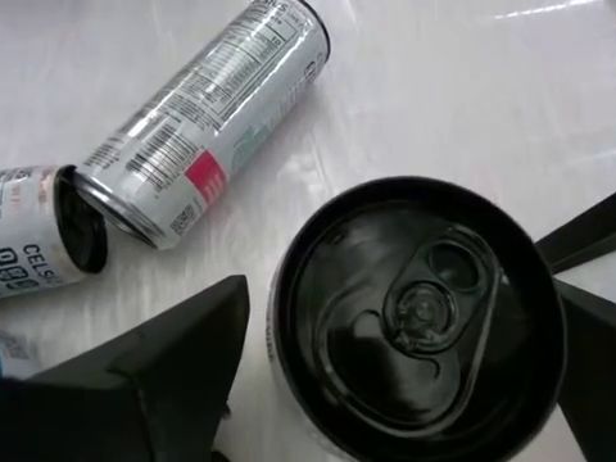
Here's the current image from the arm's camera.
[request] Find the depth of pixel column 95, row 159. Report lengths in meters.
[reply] ~0.195m
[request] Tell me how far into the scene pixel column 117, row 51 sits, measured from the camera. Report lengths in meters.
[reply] ~0.288m
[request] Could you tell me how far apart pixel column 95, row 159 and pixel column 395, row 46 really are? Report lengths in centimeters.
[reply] ~22.3cm
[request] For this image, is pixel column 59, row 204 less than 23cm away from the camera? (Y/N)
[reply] Y
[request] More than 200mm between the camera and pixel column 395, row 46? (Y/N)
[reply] Y
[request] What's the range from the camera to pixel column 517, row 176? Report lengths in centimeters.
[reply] ~27.0cm
